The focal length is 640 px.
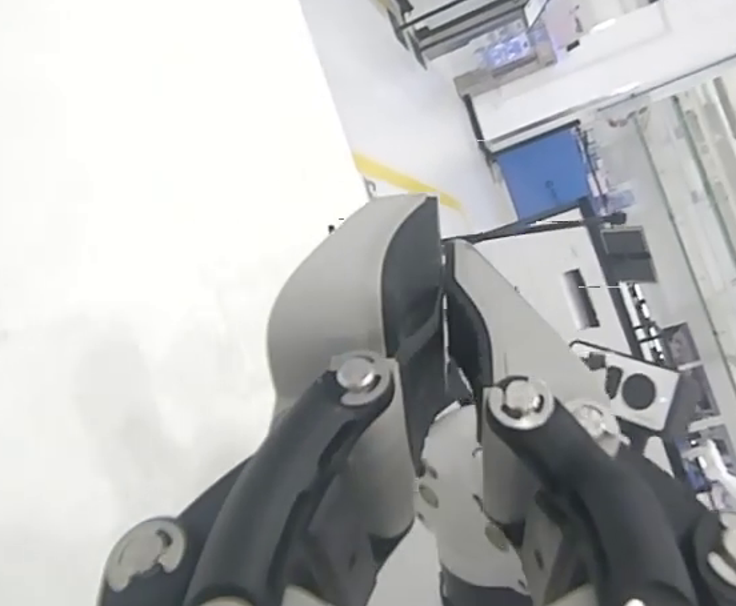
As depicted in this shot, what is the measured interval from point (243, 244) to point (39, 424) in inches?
7.07

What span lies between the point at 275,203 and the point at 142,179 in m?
0.129

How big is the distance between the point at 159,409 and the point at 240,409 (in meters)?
0.059

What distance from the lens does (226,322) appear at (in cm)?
36.2

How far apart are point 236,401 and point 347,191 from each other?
0.918ft

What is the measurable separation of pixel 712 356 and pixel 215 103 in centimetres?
511.5

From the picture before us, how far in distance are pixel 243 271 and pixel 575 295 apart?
859mm

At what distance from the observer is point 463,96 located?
14.485 feet

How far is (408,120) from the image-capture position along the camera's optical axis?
2963mm

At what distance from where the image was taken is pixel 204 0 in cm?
44.5

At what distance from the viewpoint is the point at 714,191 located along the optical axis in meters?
4.491

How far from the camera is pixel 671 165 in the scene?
4.600 meters

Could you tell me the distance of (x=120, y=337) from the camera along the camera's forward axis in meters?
0.290

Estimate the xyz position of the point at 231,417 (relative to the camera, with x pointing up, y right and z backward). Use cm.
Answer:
(-6.0, -7.2, -34.2)

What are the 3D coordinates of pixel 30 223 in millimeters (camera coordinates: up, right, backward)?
(34, -139, -264)

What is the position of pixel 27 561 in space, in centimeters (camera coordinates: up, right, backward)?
(-8.6, -11.4, -22.7)

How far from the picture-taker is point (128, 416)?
28.1 centimetres

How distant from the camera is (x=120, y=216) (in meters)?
0.312
